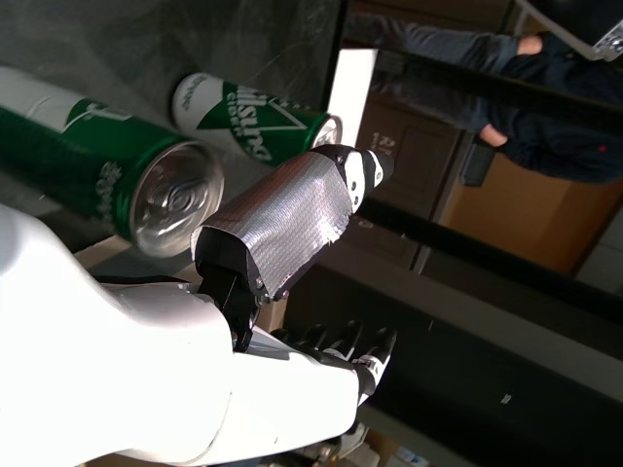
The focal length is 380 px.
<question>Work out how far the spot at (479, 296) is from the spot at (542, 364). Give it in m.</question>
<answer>Looks like 0.49 m.</answer>
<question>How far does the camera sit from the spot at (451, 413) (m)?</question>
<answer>Its depth is about 2.58 m.</answer>
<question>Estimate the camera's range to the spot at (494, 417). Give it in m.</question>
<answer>Close to 2.42 m.</answer>
